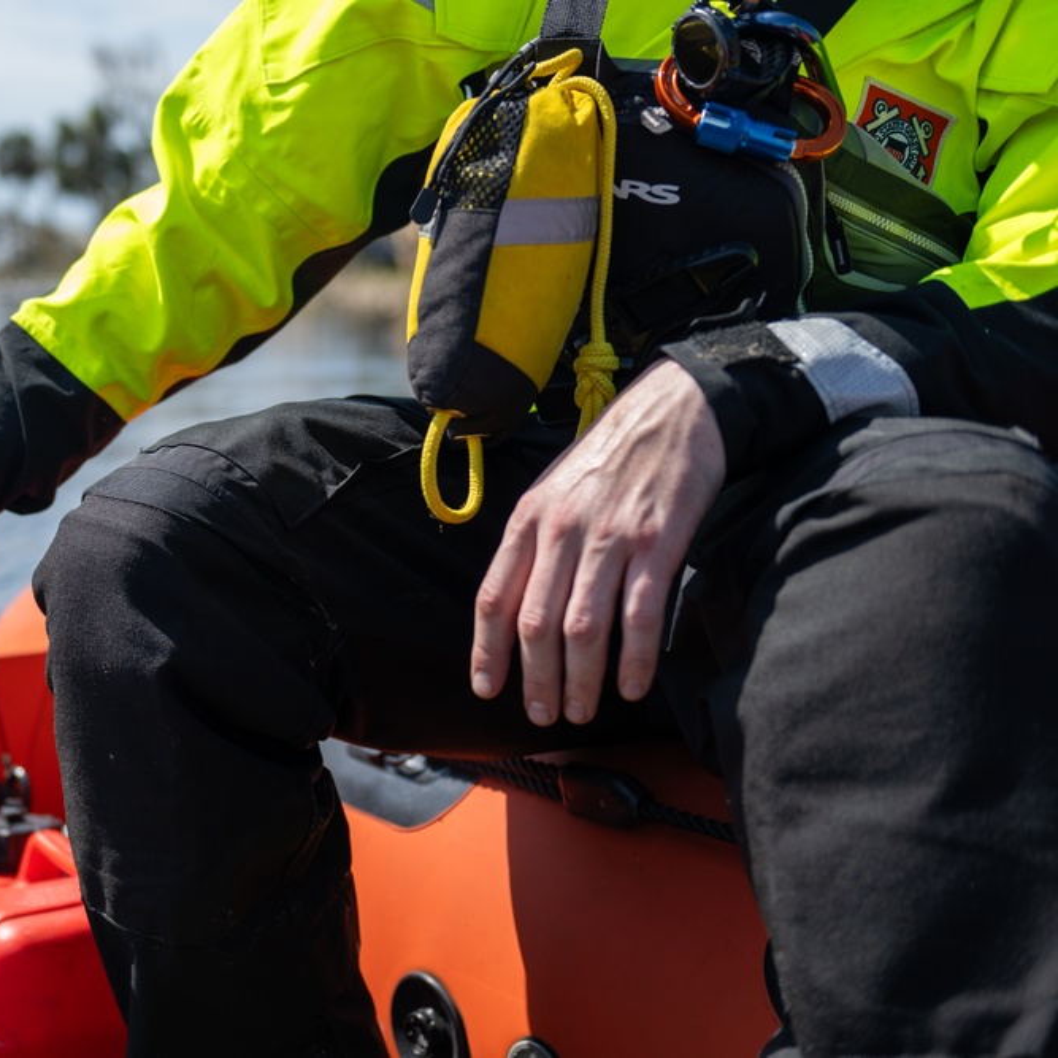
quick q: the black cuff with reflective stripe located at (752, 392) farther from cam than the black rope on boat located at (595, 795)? Nope.
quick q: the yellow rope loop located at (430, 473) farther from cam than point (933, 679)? Yep.
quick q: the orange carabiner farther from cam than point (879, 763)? Yep.
